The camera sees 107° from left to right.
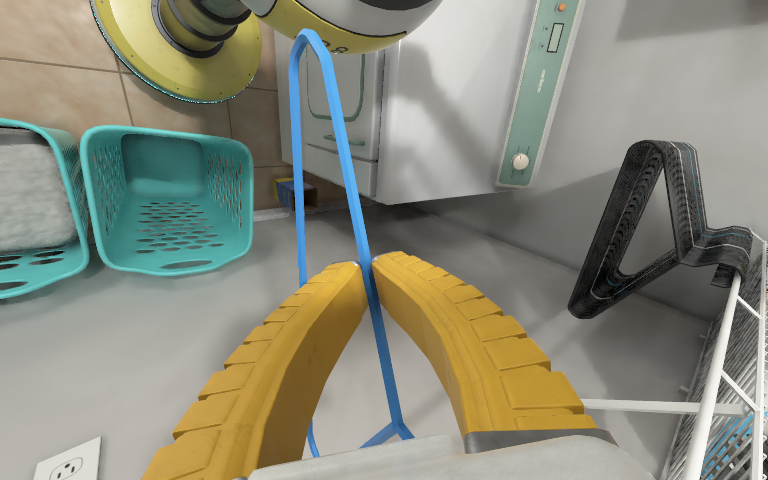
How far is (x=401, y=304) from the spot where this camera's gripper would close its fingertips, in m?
0.042

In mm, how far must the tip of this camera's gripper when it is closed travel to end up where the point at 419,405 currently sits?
506

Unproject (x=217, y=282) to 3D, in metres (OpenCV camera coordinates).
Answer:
(-0.524, 0.134, 0.905)

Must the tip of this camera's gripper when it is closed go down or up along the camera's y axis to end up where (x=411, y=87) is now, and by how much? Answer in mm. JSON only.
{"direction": "up", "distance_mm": 430}

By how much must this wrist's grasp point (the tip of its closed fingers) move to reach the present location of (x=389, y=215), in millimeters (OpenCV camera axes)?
(40, -165, 1492)

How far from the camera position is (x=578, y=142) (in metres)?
1.086

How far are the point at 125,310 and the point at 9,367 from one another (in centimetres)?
20.5

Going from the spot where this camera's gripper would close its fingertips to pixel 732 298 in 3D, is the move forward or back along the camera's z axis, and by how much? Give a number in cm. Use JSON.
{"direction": "forward", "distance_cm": 25.4}

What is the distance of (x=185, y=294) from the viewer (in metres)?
0.836

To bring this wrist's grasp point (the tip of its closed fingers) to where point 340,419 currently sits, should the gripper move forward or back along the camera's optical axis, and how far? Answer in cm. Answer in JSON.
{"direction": "forward", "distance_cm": 36.1}

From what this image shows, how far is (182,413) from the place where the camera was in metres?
0.516

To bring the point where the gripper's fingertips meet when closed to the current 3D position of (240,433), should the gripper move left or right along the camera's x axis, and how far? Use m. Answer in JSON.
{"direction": "left", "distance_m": 0.025}

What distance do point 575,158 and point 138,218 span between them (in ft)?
5.385

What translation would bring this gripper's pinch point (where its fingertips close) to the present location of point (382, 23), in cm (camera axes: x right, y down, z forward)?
(0.7, -24.1, 12.2)

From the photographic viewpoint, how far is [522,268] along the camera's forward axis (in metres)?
1.155

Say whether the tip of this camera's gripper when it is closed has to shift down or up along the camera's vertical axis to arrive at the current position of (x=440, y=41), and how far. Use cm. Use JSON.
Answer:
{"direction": "up", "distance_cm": 54.9}

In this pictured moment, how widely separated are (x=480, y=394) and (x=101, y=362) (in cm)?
84.5

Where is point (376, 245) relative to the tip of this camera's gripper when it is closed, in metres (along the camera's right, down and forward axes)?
(-0.025, 0.001, 1.090)

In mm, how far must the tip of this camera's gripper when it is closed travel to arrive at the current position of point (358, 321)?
27

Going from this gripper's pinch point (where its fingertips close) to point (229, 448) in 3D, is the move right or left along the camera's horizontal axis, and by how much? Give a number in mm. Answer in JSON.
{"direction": "left", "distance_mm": 26}
